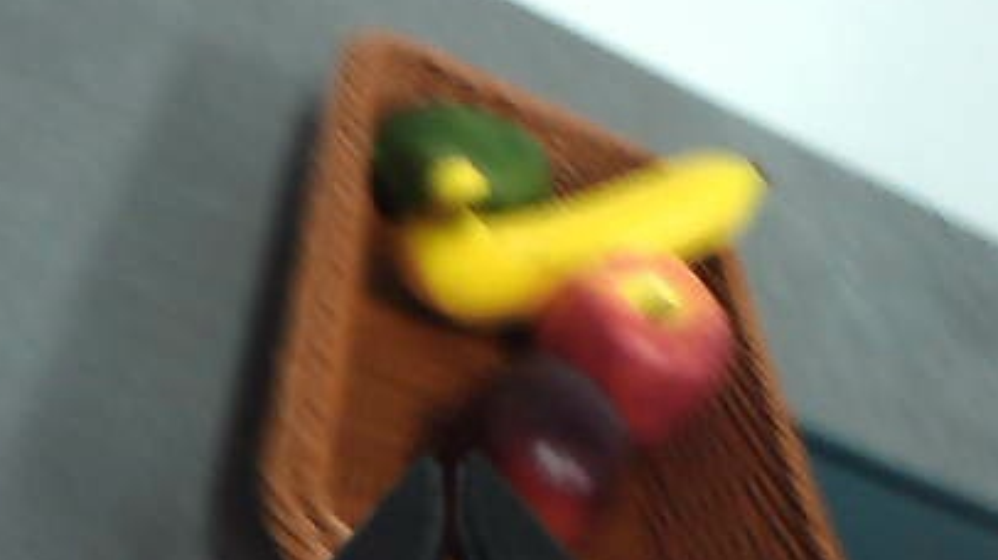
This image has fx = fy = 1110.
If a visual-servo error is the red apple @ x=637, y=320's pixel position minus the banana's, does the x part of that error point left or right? right
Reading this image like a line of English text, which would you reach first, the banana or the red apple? the banana
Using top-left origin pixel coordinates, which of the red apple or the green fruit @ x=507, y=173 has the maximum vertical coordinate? the red apple
